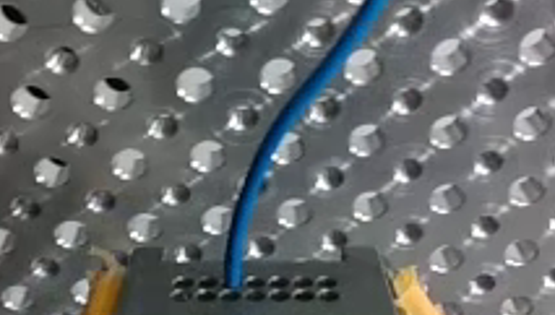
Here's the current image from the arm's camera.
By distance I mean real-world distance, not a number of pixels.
What distance separates the point at (173,92) from the point at (256,136)? about 24 mm
The point at (256,136): more than 110 mm from the lens or not? yep
What depth would a depth sensor at the camera report for the point at (446,170)? about 202 mm
Compute the norm of the vector from the point at (491,259) to the point at (446,170). about 33 mm
Guess how far the point at (173,92) is from the lens. about 188 mm
For the log: distance between the point at (412,121) and the point at (227,68)? about 47 mm
distance camera the point at (227,68) about 185 mm
